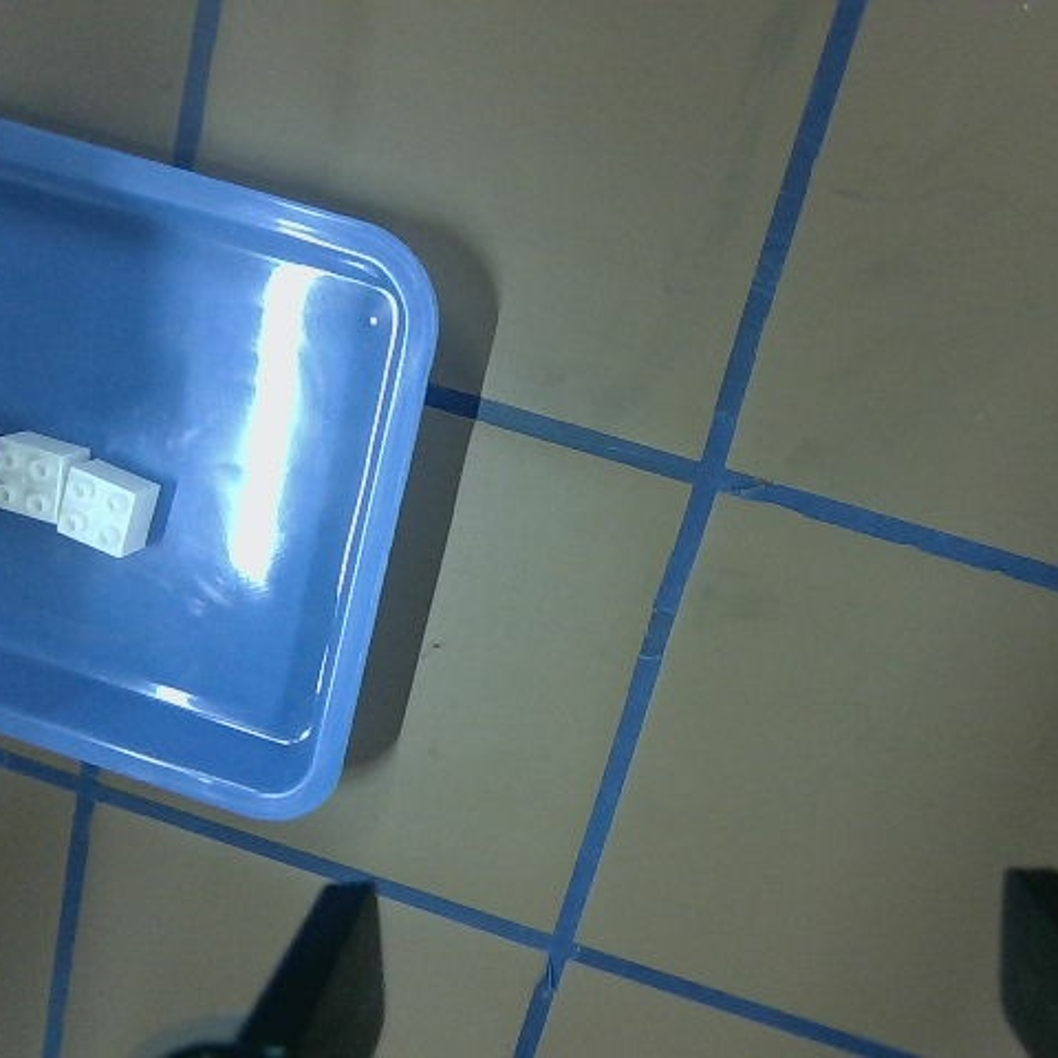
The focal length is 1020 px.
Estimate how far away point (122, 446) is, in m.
0.454
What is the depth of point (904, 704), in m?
0.432
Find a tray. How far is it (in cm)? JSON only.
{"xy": [230, 686], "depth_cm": 47.5}
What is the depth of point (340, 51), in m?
0.401
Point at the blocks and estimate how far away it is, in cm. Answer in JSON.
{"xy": [73, 490], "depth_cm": 44.1}
